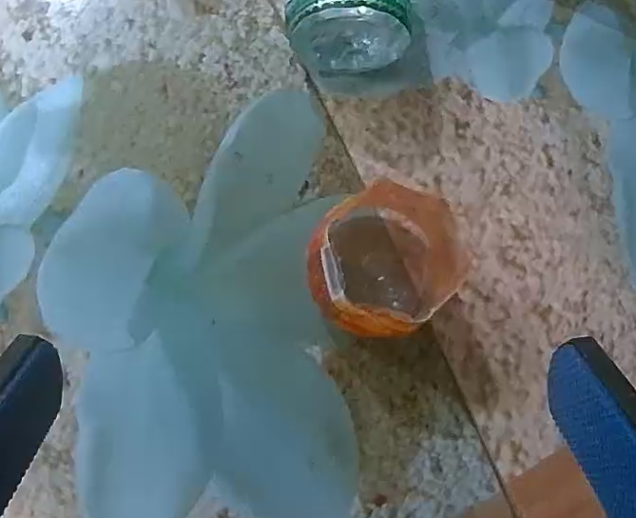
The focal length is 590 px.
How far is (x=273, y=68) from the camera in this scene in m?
0.299

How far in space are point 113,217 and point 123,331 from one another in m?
0.056

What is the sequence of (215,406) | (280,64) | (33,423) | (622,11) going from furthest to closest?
(622,11) > (280,64) > (215,406) > (33,423)

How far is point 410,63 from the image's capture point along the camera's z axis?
31.0 cm

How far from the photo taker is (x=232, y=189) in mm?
285

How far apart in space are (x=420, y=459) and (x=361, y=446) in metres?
0.030

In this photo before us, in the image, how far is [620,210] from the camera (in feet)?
1.017

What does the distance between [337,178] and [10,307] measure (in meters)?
0.178

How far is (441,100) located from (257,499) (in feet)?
0.748

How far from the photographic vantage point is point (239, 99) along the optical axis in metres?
0.294

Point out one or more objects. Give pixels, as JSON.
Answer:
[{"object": "orange translucent cup", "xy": [382, 257]}]

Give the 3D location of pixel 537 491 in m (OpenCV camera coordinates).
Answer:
(0.114, 0.126, 0.277)

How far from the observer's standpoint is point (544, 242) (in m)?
0.300

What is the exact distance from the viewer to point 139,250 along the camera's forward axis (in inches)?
10.82

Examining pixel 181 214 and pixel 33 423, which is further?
pixel 181 214

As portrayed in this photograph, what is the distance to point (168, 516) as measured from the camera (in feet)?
0.838

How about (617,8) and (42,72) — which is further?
(617,8)

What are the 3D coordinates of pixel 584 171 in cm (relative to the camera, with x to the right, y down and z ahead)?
(15.4, -4.7, 31.1)
